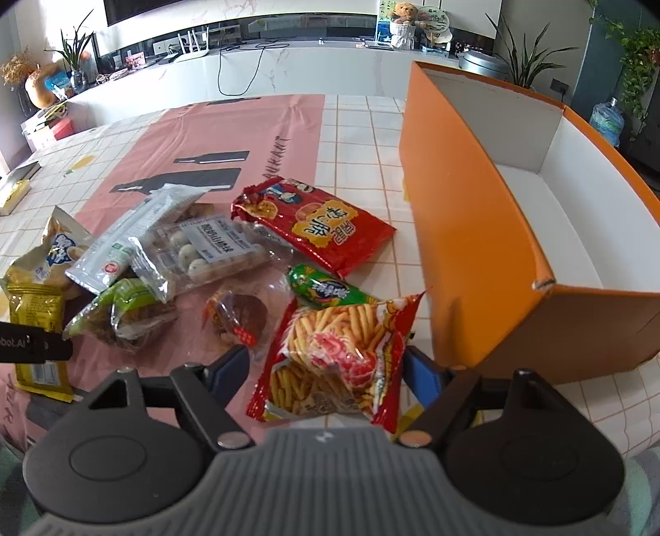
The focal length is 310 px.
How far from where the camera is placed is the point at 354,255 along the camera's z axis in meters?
0.219

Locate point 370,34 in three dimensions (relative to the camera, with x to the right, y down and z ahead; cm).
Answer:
(27.5, -148.2, 143.3)

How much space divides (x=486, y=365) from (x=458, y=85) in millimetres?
300

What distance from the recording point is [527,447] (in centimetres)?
4.7

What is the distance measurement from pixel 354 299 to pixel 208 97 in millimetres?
1782

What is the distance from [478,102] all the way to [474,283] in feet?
0.887

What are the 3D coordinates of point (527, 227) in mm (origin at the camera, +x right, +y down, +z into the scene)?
(76, -19, 97)

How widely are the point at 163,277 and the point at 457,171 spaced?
19.3 cm

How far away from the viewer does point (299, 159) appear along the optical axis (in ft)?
1.100

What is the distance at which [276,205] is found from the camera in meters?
0.233

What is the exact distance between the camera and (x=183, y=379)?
8.2 cm

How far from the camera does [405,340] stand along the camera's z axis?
0.148 meters

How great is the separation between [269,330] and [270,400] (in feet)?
0.178

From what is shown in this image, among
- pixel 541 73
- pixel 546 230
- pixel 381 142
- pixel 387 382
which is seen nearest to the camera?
pixel 387 382

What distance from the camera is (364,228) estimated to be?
240mm

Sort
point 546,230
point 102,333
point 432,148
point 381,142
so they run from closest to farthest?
point 102,333 < point 432,148 < point 546,230 < point 381,142

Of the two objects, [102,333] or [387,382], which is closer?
[387,382]

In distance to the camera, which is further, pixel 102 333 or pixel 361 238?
pixel 361 238

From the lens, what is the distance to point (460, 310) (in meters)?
0.158

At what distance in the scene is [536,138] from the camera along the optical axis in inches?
11.92

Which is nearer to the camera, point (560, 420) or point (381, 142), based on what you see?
point (560, 420)

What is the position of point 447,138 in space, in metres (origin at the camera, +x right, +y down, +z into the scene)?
(0.080, -0.091, 0.177)

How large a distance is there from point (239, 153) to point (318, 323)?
282 mm
